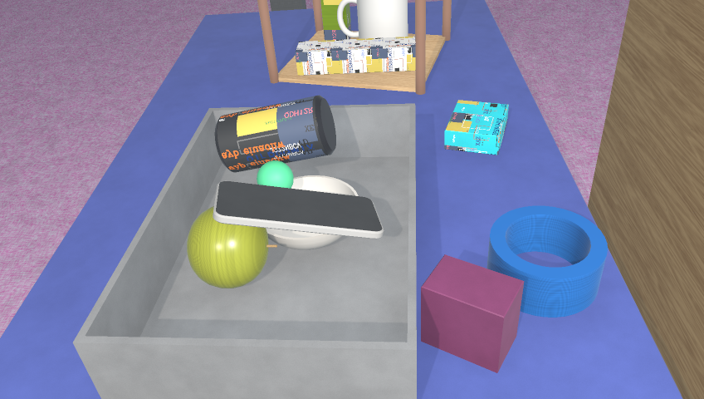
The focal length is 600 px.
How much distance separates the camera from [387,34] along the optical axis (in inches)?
39.32

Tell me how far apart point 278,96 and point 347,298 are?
46.4 cm

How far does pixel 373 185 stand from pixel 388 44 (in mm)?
336

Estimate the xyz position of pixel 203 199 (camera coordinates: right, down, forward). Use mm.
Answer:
(-178, 1, 720)

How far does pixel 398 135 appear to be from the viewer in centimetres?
75.3

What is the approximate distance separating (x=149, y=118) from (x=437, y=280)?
59.7 cm

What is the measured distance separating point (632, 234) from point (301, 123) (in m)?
0.957

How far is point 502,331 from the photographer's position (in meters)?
0.466

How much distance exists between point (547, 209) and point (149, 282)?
1.287ft

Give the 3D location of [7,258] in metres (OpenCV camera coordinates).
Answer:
(-1.087, 0.187, 1.887)

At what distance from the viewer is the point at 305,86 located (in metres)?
0.969

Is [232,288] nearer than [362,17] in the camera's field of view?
Yes

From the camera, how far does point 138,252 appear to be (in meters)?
0.549

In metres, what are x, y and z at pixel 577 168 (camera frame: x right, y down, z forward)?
(0.782, -0.108, 2.079)

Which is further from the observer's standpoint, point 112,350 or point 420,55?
point 420,55

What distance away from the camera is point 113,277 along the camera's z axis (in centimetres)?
51.3

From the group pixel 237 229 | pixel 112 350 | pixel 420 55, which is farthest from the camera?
pixel 420 55

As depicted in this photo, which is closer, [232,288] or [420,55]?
[232,288]

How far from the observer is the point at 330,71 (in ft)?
3.211

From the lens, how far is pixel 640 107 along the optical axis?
1234mm

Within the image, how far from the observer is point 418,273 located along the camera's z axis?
60.0 cm

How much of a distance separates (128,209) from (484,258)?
1.385 feet

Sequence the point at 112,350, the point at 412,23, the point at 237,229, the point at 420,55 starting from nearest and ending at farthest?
the point at 112,350 → the point at 237,229 → the point at 420,55 → the point at 412,23
